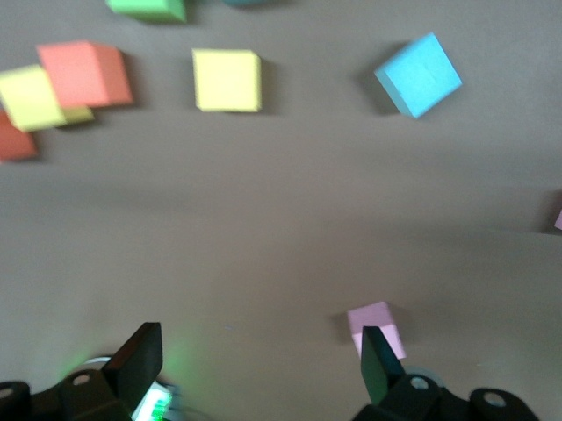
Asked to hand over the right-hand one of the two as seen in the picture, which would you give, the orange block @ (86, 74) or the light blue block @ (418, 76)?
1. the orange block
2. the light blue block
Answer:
2. the light blue block
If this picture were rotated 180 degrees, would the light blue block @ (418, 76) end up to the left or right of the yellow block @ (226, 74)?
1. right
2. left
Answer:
2. left
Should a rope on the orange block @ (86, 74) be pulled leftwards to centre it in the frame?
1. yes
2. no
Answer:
2. no
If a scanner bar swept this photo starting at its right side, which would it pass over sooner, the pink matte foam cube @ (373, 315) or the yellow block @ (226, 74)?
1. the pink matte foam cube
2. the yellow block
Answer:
1. the pink matte foam cube
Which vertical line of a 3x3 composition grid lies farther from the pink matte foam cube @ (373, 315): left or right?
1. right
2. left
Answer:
2. left
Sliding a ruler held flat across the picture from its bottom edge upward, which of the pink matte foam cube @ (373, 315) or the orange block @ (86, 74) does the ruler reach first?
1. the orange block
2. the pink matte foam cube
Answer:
2. the pink matte foam cube
